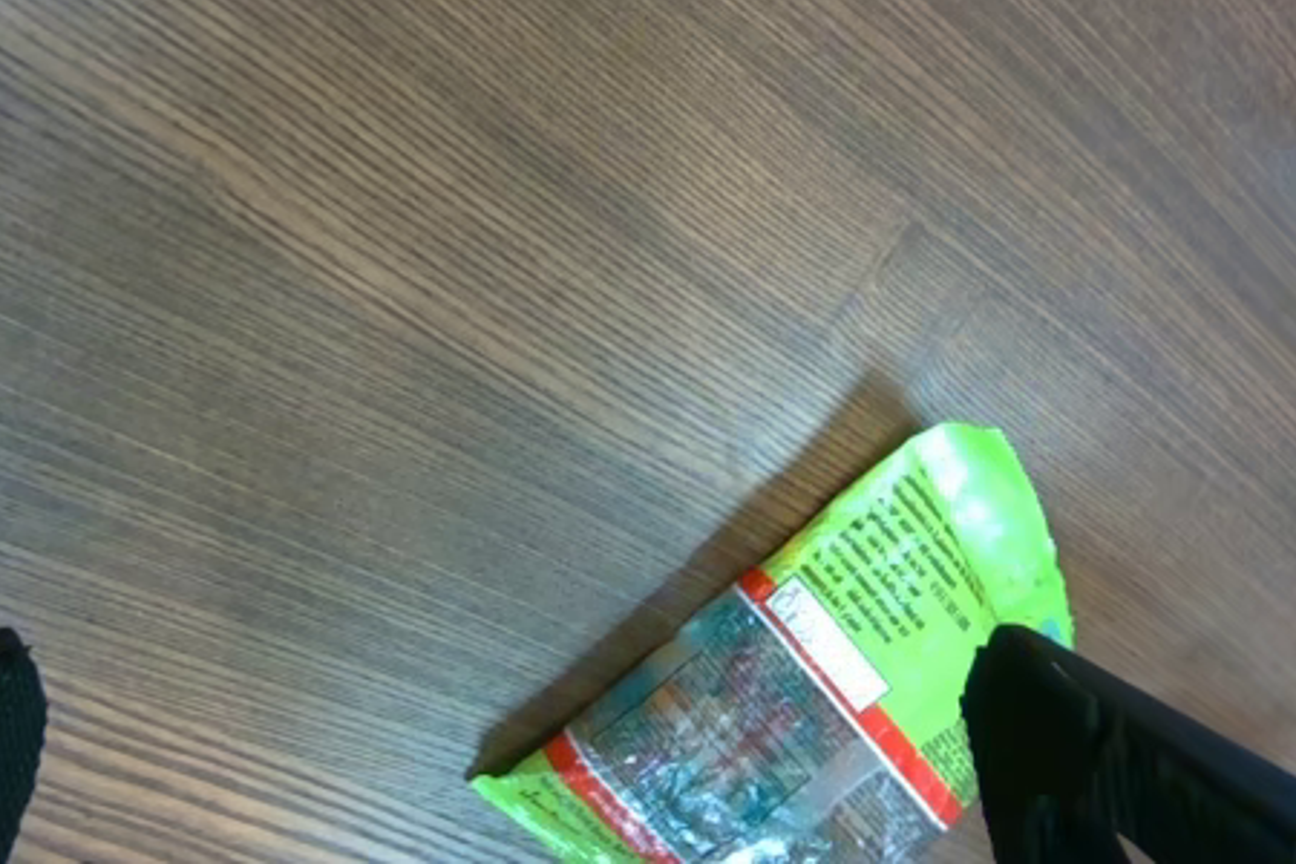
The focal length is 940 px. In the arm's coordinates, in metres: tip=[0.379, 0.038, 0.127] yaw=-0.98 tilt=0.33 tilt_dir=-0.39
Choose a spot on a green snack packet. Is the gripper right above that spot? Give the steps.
Green snack packet: pixel (773, 747)
Spot straight below the gripper: (348, 332)
Error right in the picture ≈ 0.117 m
Error up in the picture ≈ -0.128 m
Picture right, in the arm's axes = (cos(yaw), sin(yaw)) = (cos(-0.98), sin(-0.98)) = (0.557, -0.830)
Picture up, in the arm's axes = (-sin(yaw), cos(yaw)) = (0.830, 0.557)
Move = error right · picture right + error up · picture up = 0.117 · (0.557, -0.830) + (-0.128) · (0.830, 0.557) = (-0.041, -0.168) m
Goal = tip + move = (0.379, 0.038) + (-0.041, -0.168) = (0.338, -0.130) m
Distance to move = √((-0.041)² + (-0.168)²) = 0.173 m
Lined up (within 0.02 m)? 0.173 ≥ 0.02, so no
